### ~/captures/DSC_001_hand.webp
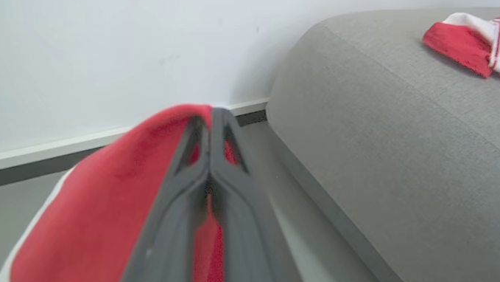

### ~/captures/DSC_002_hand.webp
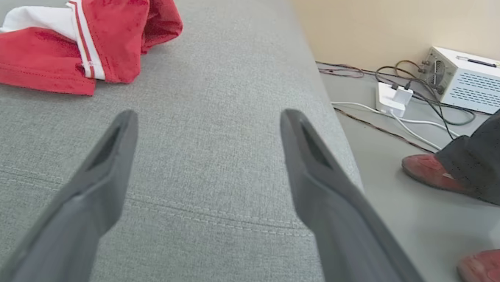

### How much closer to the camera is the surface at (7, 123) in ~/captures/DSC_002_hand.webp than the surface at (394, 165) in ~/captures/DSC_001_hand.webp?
23.4 cm.

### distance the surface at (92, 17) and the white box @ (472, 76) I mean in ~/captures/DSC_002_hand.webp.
143.8 cm.

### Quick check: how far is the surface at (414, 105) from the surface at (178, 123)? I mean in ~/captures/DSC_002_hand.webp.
122.8 cm.

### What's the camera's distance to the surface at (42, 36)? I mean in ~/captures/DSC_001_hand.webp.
44.0 cm.

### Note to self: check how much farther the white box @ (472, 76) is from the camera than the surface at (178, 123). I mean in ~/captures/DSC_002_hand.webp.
106.8 cm.

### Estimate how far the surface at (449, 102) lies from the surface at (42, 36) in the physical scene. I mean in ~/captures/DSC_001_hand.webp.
53.0 cm.

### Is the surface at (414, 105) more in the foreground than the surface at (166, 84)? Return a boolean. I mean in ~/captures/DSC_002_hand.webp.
False

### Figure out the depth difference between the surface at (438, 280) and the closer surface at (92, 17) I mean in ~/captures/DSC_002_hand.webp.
40.8 cm.

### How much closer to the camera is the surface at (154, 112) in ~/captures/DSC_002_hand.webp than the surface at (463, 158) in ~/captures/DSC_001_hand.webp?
13.4 cm.

